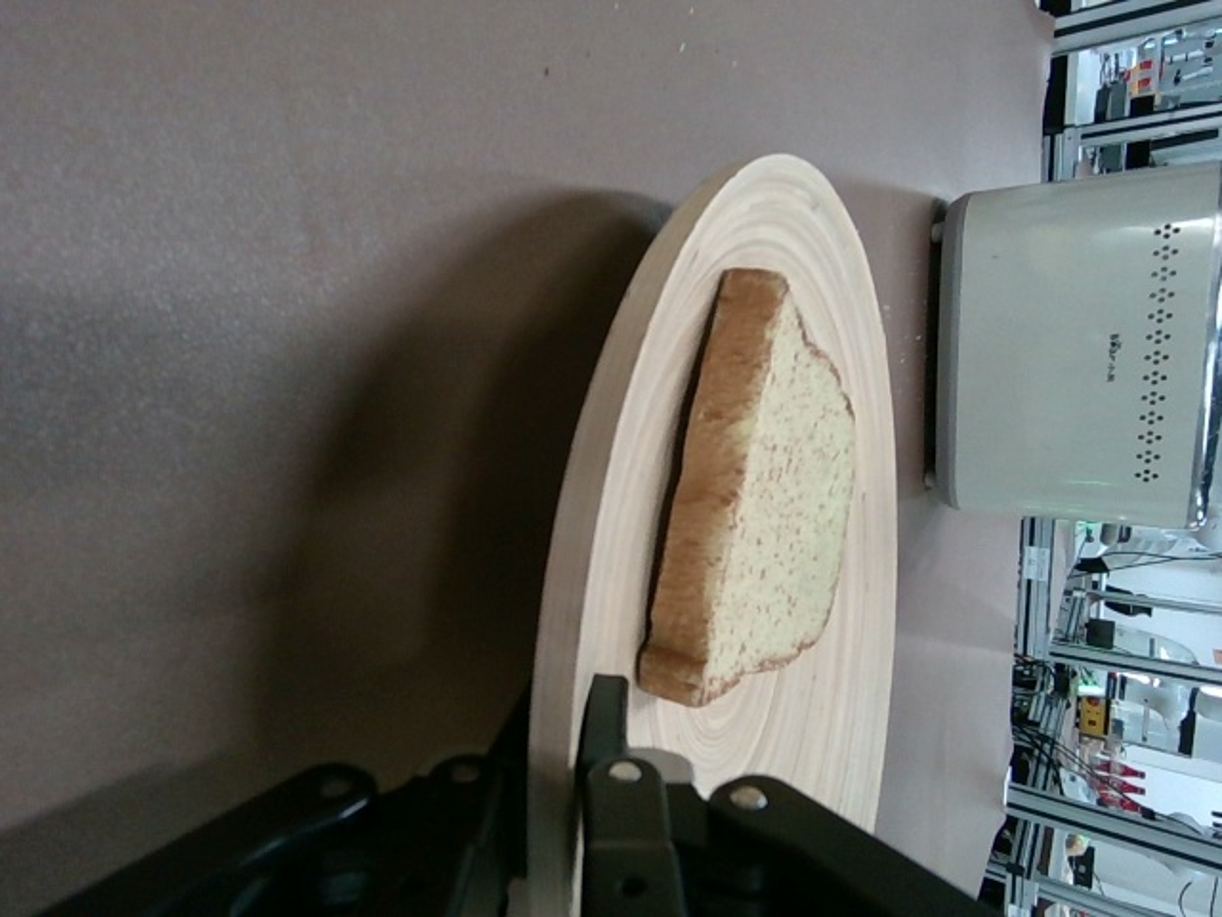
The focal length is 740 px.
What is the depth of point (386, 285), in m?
0.156
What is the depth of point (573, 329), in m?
0.209
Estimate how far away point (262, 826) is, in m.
0.103
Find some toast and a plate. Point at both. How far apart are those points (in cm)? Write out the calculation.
Toast: at (764, 497), depth ≈ 20.3 cm
Plate: at (613, 438), depth ≈ 13.6 cm
Offset in the image plane ≈ 4.3 cm
Depth offset = 20.3 − 13.6 = 6.7 cm
Distance = √(offset in the image plane² + depth offset²) = √(4.3² + 6.7²) = 8.0 cm
